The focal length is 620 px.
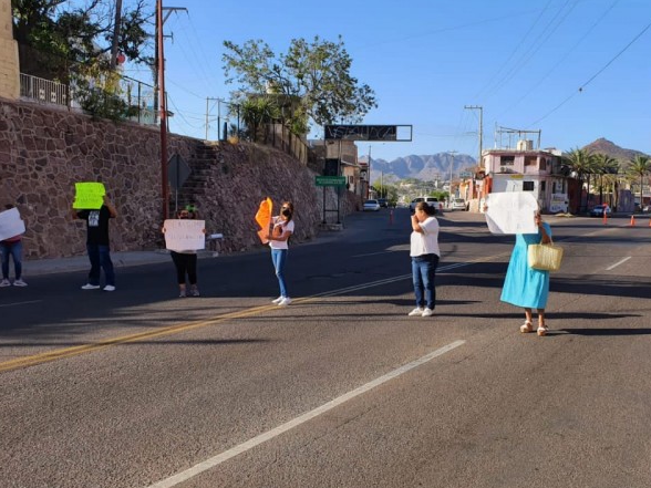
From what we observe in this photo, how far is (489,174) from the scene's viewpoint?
75614 mm

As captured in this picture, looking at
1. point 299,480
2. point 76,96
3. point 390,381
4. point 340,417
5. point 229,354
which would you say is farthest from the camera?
point 76,96

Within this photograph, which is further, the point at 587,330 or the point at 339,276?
the point at 339,276

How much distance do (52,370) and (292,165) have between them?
28551 mm

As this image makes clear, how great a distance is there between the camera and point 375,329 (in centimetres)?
826

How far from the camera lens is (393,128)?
62.0 metres

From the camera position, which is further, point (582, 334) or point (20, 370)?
point (582, 334)

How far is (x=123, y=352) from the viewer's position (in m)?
6.95

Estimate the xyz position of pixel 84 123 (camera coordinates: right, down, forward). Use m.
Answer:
(-7.61, -3.83, 20.14)

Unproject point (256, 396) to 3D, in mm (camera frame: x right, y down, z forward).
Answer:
(-598, 1334, 5407)

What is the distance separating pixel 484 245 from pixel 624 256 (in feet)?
20.7

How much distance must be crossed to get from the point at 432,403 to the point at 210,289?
7675mm

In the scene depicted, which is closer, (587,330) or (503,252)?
(587,330)

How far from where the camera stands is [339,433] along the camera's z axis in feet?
14.9

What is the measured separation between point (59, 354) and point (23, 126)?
13.3 m

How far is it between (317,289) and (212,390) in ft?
21.7

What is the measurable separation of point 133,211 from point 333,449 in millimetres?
19167

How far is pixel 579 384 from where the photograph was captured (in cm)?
573

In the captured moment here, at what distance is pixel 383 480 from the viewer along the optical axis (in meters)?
3.77

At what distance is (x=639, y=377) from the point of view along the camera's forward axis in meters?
5.95

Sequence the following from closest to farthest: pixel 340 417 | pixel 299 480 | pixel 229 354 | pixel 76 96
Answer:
pixel 299 480
pixel 340 417
pixel 229 354
pixel 76 96

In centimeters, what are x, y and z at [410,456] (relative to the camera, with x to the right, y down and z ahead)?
(58, 144, 413)

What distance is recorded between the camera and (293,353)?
22.7ft
